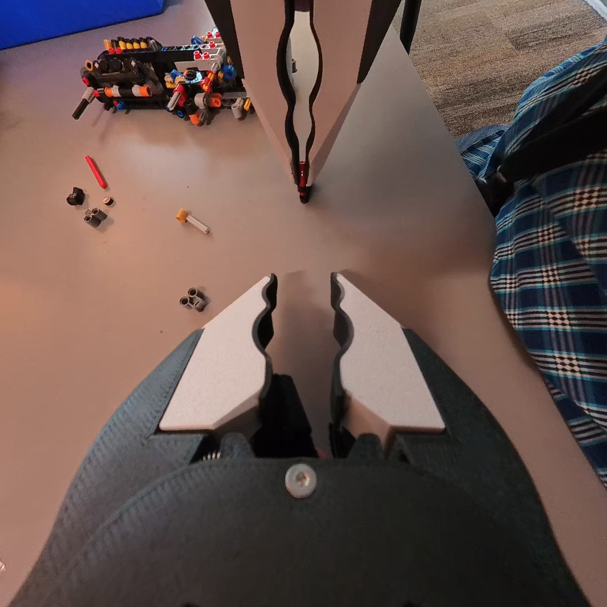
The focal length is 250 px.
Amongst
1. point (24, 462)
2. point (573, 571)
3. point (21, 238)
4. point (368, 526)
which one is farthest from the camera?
point (21, 238)

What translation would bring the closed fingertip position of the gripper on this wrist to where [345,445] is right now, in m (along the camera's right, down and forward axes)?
(0.022, 0.093, -0.013)

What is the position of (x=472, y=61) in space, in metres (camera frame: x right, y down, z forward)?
(0.839, -1.197, 1.262)

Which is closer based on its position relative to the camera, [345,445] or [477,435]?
[477,435]

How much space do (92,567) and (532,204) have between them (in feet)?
0.659

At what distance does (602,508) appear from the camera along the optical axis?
0.383 ft

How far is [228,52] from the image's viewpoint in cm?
12.4

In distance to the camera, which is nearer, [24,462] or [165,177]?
[24,462]

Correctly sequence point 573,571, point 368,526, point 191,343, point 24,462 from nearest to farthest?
point 368,526 → point 191,343 → point 573,571 → point 24,462

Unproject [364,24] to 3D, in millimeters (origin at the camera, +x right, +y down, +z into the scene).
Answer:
(27, -123, 112)

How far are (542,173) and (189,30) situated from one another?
40.2 cm

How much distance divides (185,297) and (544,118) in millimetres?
213

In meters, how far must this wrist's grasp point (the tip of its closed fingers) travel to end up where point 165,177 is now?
0.172

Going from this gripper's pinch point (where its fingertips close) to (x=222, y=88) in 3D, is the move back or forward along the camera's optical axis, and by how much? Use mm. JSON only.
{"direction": "forward", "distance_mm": 88}

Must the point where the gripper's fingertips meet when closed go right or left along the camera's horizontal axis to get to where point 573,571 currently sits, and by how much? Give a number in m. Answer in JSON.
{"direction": "right", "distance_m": 0.118}

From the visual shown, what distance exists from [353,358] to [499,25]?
216.6 cm

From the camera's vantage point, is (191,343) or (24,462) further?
(24,462)

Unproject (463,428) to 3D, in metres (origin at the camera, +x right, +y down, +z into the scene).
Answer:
(0.039, 0.030, 0.062)

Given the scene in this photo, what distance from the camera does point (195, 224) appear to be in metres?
0.198

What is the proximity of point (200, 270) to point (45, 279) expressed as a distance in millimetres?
131

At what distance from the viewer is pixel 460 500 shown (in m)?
0.046

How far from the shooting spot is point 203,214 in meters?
0.206

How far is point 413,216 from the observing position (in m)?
0.180

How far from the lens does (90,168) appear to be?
242 mm

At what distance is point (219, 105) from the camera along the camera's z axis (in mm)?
239

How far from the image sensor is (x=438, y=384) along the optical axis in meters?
0.073
